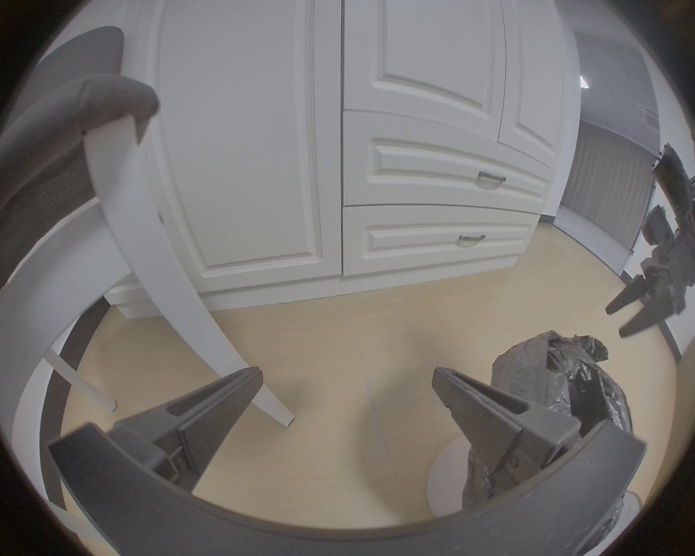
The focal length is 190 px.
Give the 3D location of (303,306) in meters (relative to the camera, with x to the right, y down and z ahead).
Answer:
(-0.123, 0.078, 0.513)

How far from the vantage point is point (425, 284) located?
590 mm

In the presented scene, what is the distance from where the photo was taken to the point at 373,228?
1.393 ft

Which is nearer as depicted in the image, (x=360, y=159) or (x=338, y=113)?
(x=338, y=113)

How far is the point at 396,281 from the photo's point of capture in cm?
56.2

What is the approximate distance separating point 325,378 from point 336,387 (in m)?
0.031

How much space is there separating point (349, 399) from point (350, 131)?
0.502 m

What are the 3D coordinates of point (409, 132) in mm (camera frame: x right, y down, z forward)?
(122, -287, 299)

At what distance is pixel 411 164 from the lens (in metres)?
0.341

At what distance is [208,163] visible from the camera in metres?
0.257

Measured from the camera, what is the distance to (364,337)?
1.444ft

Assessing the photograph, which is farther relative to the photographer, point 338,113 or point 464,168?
point 464,168

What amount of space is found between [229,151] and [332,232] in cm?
26.2

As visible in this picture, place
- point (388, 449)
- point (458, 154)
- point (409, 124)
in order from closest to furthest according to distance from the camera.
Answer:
1. point (388, 449)
2. point (409, 124)
3. point (458, 154)

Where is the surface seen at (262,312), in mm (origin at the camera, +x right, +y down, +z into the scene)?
(-236, 95, 490)

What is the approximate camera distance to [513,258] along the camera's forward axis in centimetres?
63.8

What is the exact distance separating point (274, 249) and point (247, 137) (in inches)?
9.22

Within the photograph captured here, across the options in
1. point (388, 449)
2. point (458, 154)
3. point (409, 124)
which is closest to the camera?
point (388, 449)

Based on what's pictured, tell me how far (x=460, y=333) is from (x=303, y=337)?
408mm

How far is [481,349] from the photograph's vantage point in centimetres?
40.0

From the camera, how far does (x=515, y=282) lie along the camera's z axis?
0.603 meters

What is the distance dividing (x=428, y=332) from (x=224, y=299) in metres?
0.557
